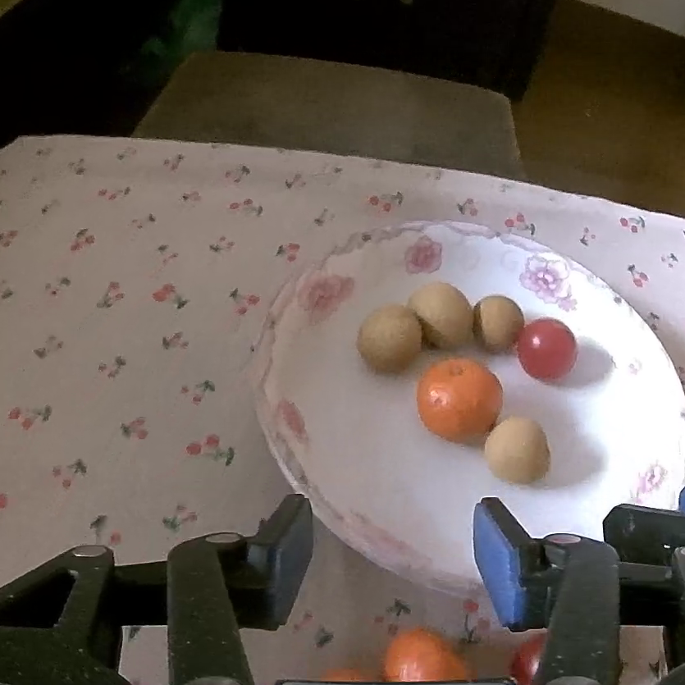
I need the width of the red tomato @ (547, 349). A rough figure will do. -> 3 centimetres
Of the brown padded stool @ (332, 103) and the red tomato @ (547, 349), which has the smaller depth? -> the red tomato
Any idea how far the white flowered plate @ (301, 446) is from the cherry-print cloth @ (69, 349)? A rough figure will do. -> 12 centimetres
